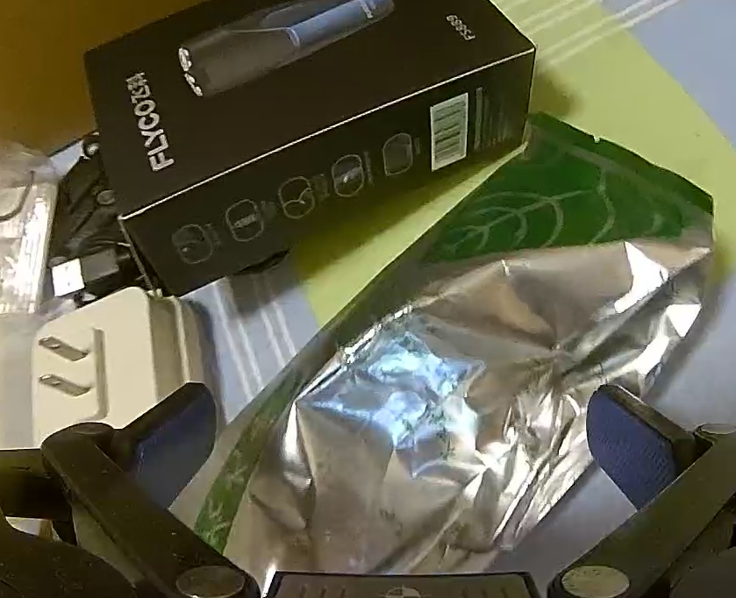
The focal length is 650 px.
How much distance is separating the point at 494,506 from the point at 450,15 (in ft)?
0.455

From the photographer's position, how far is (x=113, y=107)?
17.9cm

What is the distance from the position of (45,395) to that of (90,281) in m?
0.044

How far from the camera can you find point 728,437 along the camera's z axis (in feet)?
0.280

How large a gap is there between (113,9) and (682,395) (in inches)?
9.41

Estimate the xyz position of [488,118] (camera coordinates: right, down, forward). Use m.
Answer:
(0.036, -0.054, 0.190)

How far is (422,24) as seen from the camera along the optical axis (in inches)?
7.17

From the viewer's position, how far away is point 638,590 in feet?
0.187

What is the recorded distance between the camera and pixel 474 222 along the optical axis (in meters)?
0.160

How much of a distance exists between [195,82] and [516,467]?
0.443 ft

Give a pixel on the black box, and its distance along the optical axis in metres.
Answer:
(308, 94), 0.173 metres

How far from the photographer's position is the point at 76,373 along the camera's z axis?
0.658 feet

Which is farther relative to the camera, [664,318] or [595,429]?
[664,318]

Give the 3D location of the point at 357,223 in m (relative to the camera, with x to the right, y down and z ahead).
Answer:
(-0.004, -0.026, 0.222)

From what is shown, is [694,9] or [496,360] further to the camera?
[694,9]

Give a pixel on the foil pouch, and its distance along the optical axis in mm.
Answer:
(475, 402), 129 mm

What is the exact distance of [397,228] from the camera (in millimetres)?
216

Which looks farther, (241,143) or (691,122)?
(691,122)

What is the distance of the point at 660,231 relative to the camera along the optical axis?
14.5 cm
